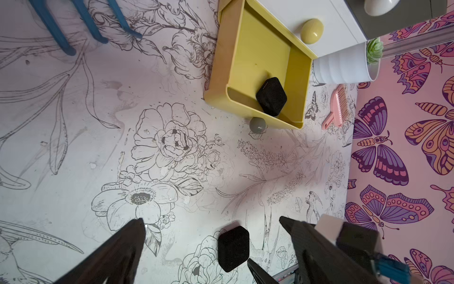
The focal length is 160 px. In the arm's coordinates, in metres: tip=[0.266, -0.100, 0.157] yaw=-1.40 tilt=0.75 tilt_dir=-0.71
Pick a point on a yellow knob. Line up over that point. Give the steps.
Yellow knob: pixel (312, 27)
Spot straight below the gripper: (155, 177)
Offset right in the image ≈ 0.177 m
Offset up in the image ≈ 0.189 m
Image right, in the arm's axes = (cos(yaw), sin(yaw)) = (cos(-1.40), sin(-1.40)) = (0.170, -0.985)
Image up, in the arm's axes = (-sin(yaw), cos(yaw)) = (0.985, 0.170)
Move = offset right × image right + offset up × image up = 0.177 × (0.170, -0.985) + 0.189 × (0.985, 0.170) = (0.216, -0.142) m
Goal = tip + move = (0.266, -0.100) + (0.216, -0.142) = (0.482, -0.242) m
Distance to move = √(0.216² + (-0.142)²) = 0.258 m
Lined up before moving (within 0.02 m)? 0.258 ≥ 0.02, so no
